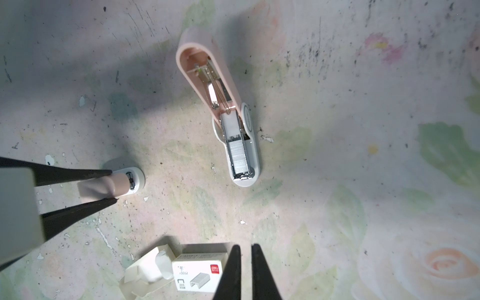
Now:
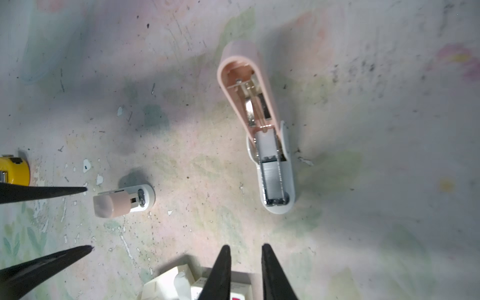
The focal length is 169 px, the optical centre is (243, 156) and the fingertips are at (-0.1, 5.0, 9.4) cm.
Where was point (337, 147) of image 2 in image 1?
[292, 124]
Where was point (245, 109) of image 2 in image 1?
[208, 93]
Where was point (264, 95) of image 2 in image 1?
[221, 79]
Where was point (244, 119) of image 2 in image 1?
[208, 102]
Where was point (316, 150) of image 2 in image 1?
[275, 128]
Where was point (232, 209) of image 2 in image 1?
[206, 188]
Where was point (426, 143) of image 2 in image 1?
[359, 116]
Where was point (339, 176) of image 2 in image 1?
[295, 149]
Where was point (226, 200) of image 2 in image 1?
[199, 180]
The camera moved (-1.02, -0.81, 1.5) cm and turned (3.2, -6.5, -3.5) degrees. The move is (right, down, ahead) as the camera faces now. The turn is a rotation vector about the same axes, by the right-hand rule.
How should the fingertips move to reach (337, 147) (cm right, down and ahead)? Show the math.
Same point in image 1: (292, 124)
Lens distortion: small
Corrected for the turn = (292, 124) rotated by (-3.2, 6.5, 3.5) degrees = (315, 136)
Disparity in x = 315 - 337 = -22 px
Pixels from centre = 315 - 243 = 72 px
Depth = (focal length * move right - pixels from centre * move ahead) / disparity = (169 * (-1.02) - 72 * 1.5) / (-22) = (-172.38 - 108) / (-22) = -280.38 / (-22) = 12.7 cm
Right of the camera = (x - centre x) * depth / focal length = (337 - 243) * 12.7 / 169 = 7.1 cm
Down from the camera = (y - centre y) * depth / focal length = (147 - 156) * 12.7 / 169 = -0.7 cm
Offset = (right, down, depth) - fingertips = (7.1, -0.7, 12.7) - (-0.1, 5.0, 9.4) = (7.2, -5.7, 3.3) cm
Between the fingers? no
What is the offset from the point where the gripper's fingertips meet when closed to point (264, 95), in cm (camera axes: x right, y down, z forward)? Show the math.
Same point in image 1: (221, 79)
Lens distortion: small
Corrected for the turn = (221, 79) rotated by (-3.2, 6.5, 3.5) degrees = (245, 90)
Disparity in x = 245 - 264 = -19 px
Pixels from centre = 245 - 243 = 2 px
Depth = (focal length * move right - pixels from centre * move ahead) / disparity = (169 * (-1.02) - 2 * 1.5) / (-19) = (-172.38 - 3) / (-19) = -175.38 / (-19) = 9.2 cm
Right of the camera: about 1.1 cm
Down from the camera: about -3.1 cm
Offset = (right, down, depth) - fingertips = (1.1, -3.1, 9.2) - (-0.1, 5.0, 9.4) = (1.2, -8.1, -0.2) cm
Between the fingers? no
